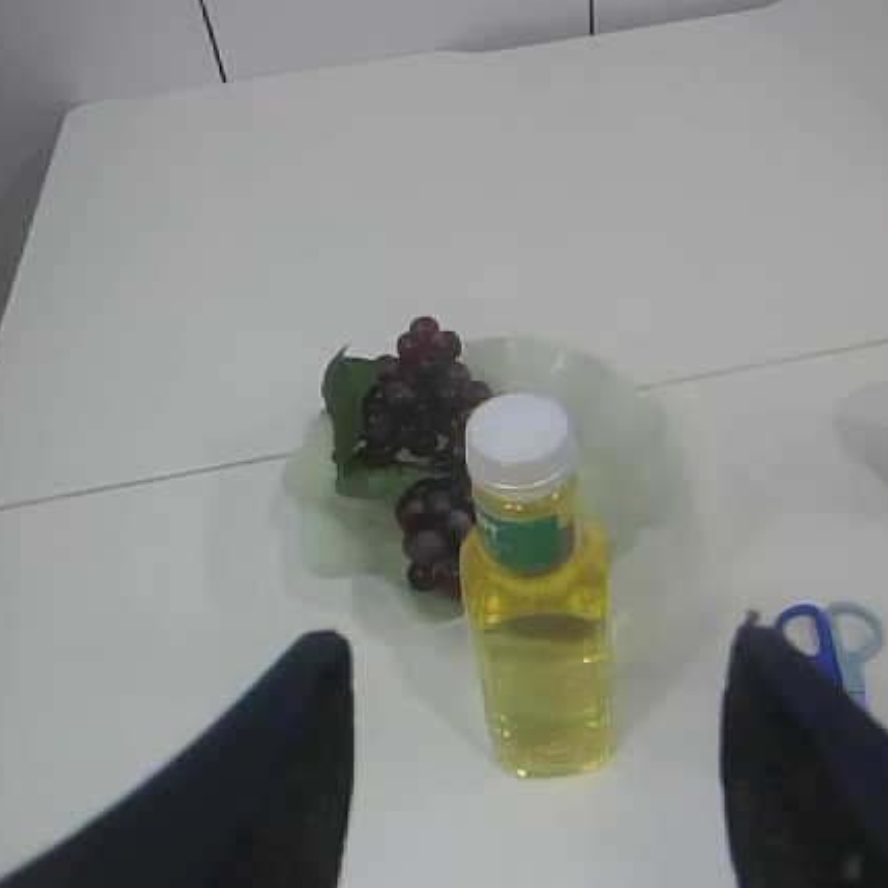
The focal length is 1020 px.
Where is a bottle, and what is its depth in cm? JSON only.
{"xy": [533, 557], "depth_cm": 38.7}
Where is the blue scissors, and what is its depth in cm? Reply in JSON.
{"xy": [841, 661], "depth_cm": 51.5}
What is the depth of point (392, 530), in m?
0.567
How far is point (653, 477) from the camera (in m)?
0.567
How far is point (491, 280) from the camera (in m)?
0.781
